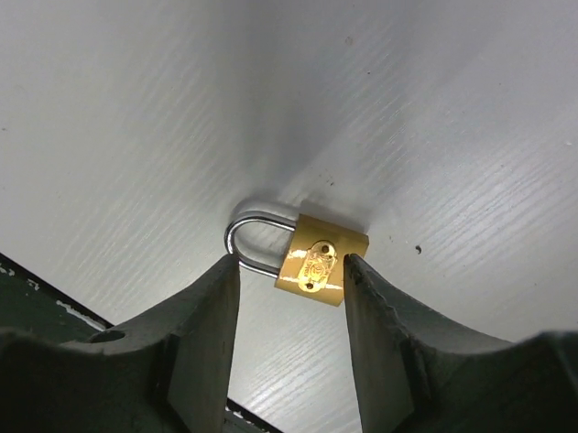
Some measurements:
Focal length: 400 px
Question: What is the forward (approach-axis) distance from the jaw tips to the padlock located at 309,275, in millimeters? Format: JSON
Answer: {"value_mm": 7}

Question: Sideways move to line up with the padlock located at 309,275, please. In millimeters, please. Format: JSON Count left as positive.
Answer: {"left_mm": -8}

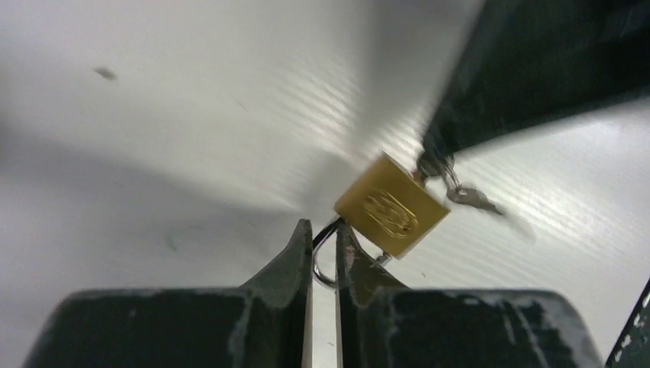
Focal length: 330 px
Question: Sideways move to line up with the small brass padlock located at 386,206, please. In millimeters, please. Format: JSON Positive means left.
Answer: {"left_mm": -24}

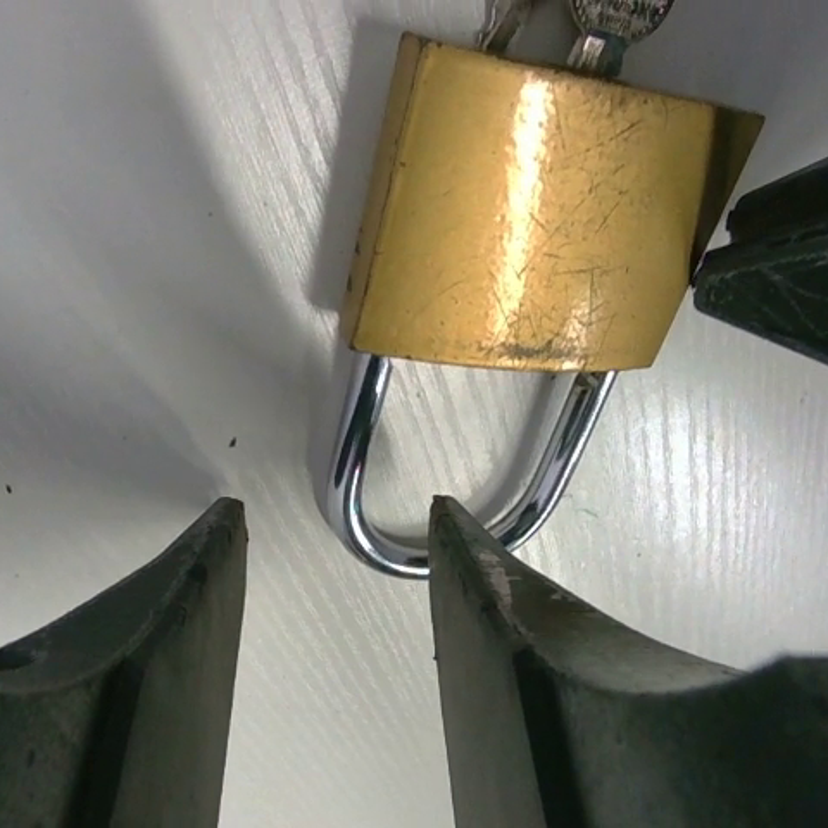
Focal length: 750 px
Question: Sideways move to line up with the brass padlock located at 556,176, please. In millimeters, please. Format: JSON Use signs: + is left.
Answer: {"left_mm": -36}

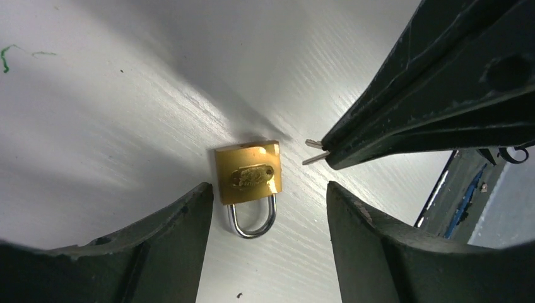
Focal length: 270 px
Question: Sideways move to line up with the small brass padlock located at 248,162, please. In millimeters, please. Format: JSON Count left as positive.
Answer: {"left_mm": 11}

